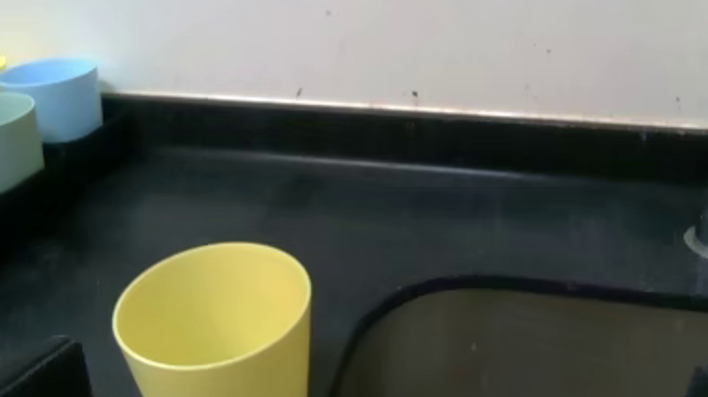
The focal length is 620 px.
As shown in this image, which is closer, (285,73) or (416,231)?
(416,231)

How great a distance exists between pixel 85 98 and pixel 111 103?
0.063 metres

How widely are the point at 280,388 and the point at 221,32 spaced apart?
1.221ft

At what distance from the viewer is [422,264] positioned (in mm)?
389

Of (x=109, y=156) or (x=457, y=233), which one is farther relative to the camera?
(x=109, y=156)

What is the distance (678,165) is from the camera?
455 mm

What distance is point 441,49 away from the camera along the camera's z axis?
49.0 centimetres

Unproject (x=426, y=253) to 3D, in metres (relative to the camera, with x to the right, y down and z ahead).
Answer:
(0.047, 0.036, 0.399)

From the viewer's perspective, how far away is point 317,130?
0.527 m

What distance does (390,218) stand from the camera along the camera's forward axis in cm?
44.1

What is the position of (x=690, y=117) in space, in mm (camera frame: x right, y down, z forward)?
(263, -64, 463)

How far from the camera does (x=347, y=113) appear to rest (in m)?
0.516

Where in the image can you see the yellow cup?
[218, 360]

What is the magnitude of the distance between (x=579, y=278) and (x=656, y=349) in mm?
64

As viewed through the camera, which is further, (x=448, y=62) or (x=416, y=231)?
(x=448, y=62)

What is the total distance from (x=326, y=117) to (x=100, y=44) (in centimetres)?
22.8

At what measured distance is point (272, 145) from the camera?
542mm

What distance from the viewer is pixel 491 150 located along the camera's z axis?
49.1 cm
